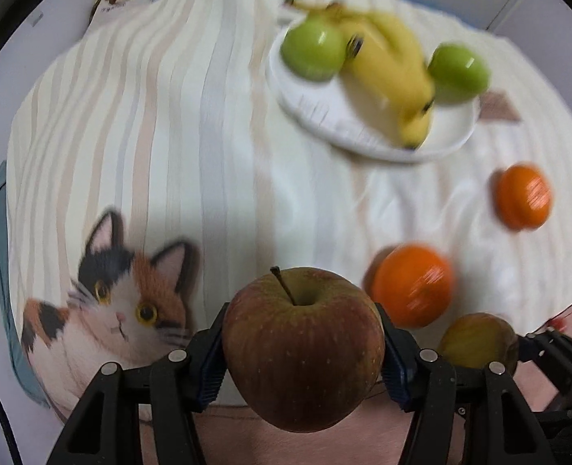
Operator: Depth order question: does point column 376, row 410 come after point column 422, row 182 going away from the camera? Answer yes or no.
Robot: No.
Operator: Point column 382, row 182 to point column 253, row 447, how far (mm)? Reply in plain English.
Robot: Somewhere around 227 mm.
Operator: What is the distance between point column 197, row 301 and point column 422, row 182, measured point to point (mm)? Reply in plain English.
Robot: 192 mm or so.
